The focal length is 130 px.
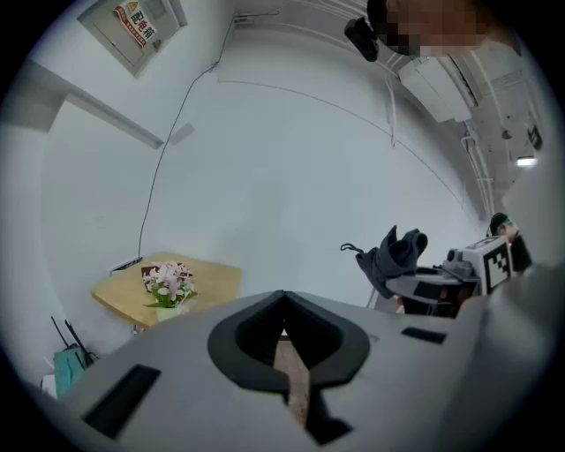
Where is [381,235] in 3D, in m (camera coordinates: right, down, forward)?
(0.880, 0.084, 1.029)

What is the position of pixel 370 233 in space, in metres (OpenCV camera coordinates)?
(0.736, 0.064, 1.008)

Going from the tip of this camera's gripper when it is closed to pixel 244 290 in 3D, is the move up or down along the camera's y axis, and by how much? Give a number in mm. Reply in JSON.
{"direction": "down", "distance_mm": 423}

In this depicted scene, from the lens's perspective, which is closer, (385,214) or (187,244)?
(187,244)

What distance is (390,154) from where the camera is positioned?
1.00 metres

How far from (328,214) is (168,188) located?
1183 millimetres

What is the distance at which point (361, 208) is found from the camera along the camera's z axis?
0.98 m

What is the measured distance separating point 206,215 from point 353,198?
3.581ft

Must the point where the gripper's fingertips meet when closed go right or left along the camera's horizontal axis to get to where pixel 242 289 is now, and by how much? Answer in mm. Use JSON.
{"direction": "left", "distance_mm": 304}

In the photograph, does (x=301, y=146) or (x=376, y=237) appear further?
(x=376, y=237)

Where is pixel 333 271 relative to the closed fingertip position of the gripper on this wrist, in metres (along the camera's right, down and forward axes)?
(0.388, 0.306, 0.873)

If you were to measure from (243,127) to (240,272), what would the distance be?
1.02m

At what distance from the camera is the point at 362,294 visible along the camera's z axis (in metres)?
1.05

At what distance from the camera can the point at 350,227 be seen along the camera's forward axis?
974 mm

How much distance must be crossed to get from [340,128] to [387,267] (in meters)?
1.22

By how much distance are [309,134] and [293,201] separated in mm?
535

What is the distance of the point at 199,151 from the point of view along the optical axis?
776 millimetres

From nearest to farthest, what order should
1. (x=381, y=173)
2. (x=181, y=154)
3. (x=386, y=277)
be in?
(x=386, y=277) < (x=181, y=154) < (x=381, y=173)

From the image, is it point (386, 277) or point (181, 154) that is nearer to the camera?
point (386, 277)

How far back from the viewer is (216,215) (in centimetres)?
84.4

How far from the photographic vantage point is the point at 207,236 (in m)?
0.85

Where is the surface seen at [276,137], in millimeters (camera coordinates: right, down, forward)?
(-44, -632, 847)

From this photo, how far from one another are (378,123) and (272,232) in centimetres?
148.6

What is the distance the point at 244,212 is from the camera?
2.845ft

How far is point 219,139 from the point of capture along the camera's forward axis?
789mm

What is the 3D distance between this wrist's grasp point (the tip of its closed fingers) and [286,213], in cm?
80.6

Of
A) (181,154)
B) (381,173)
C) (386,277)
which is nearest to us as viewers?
(386,277)
